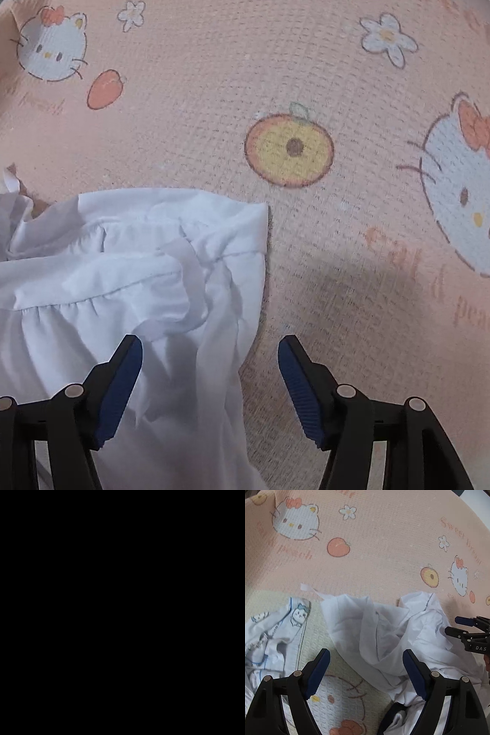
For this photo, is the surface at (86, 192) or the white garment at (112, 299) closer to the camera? The white garment at (112, 299) is in front.
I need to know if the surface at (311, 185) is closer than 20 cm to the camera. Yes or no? yes
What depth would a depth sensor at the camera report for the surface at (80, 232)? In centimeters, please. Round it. It's about 15 cm away.
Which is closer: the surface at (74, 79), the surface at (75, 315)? The closer one is the surface at (75, 315).
